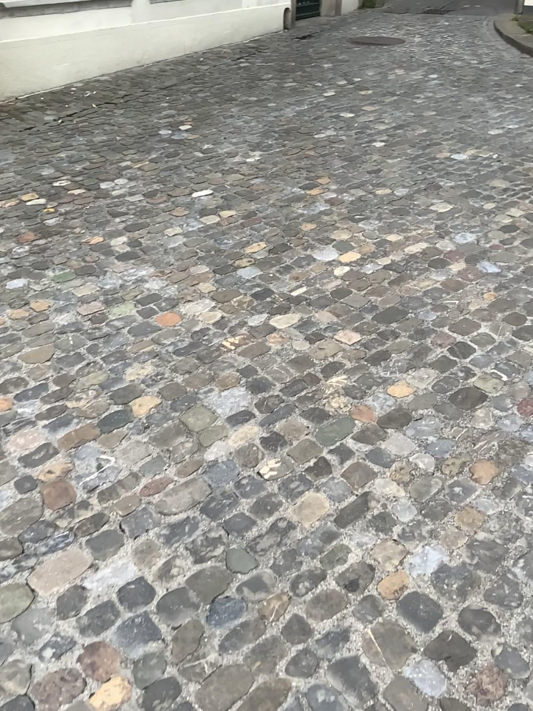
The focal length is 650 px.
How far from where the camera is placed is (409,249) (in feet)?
10.5

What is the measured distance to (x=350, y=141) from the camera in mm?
4641

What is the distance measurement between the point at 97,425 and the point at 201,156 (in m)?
2.72

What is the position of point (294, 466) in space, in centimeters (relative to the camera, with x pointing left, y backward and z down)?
(-9, -199, 33)

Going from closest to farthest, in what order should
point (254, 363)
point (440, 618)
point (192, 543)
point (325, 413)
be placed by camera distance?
1. point (440, 618)
2. point (192, 543)
3. point (325, 413)
4. point (254, 363)

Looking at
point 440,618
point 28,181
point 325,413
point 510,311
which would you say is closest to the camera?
point 440,618

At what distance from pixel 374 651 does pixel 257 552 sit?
38cm

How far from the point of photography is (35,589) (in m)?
1.64

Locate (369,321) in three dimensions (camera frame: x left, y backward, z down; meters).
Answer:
(-0.41, -2.66, -0.14)

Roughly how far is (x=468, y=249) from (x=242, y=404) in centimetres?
160

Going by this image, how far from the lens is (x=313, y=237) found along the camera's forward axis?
130 inches

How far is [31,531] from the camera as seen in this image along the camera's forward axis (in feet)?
5.86

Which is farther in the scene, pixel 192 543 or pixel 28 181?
pixel 28 181

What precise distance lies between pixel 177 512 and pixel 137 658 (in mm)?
425

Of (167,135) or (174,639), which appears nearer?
(174,639)

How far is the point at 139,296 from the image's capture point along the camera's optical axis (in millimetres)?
2809

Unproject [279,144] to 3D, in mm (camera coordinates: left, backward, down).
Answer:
(-90, -4581, -1489)

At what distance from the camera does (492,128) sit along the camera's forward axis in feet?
16.2

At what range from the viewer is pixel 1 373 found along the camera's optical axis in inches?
93.2

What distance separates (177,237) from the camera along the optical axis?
3.30 metres

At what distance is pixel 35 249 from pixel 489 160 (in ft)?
9.67

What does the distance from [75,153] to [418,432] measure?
3358 millimetres

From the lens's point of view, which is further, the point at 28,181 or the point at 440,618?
the point at 28,181
